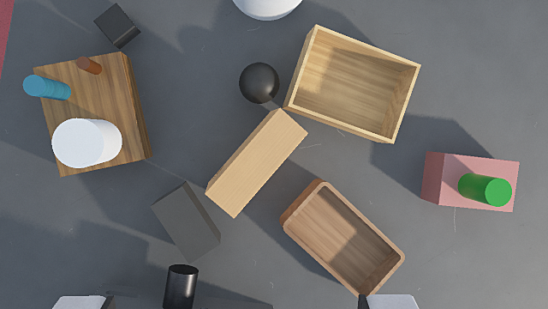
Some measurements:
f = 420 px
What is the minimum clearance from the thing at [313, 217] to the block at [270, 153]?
5 centimetres
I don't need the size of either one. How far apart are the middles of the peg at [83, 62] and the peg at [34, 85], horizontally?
4 centimetres
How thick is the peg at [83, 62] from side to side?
1 centimetre
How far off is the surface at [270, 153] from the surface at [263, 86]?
8 centimetres
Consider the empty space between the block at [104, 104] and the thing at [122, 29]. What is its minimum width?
1 centimetre
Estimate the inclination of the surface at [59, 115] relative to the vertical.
90°
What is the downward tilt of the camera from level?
83°
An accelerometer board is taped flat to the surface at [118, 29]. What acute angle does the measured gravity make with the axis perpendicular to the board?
0°
